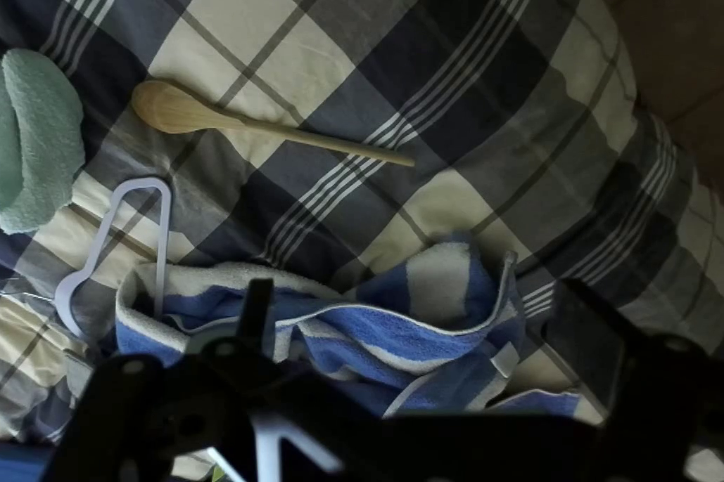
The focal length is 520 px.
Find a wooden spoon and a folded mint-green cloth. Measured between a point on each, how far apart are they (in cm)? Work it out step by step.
Wooden spoon: pixel (261, 126), depth ≈ 53.9 cm
Folded mint-green cloth: pixel (32, 141), depth ≈ 51.1 cm
Difference in the image plane ≈ 22.5 cm
Depth difference = 53.9 - 51.1 = 2.8 cm
Straight-line distance = √(difference in the image plane² + depth difference²) = √(22.5² + 2.8²) = 22.7 cm
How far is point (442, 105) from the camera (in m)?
0.522
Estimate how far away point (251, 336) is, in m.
0.125
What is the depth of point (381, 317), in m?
0.567
